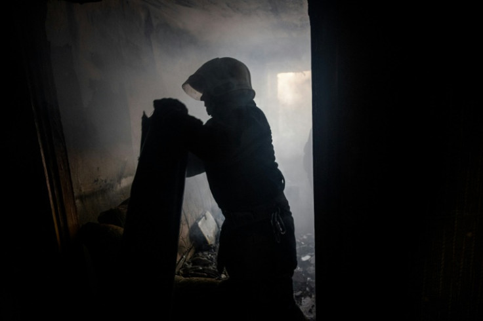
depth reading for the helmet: 1.35 meters
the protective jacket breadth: 0.44 meters
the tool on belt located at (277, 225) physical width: 0.06 meters
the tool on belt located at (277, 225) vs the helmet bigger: The helmet
